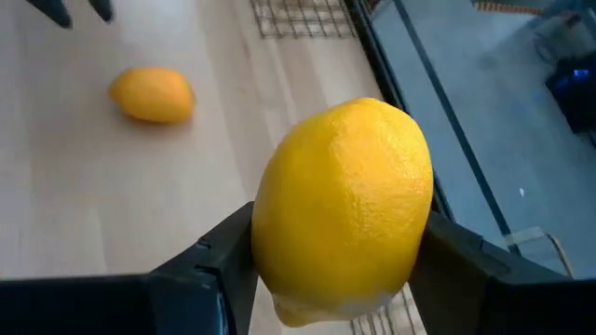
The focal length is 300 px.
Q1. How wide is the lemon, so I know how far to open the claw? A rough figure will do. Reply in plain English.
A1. From the image, the width of the lemon is estimated at 2 inches.

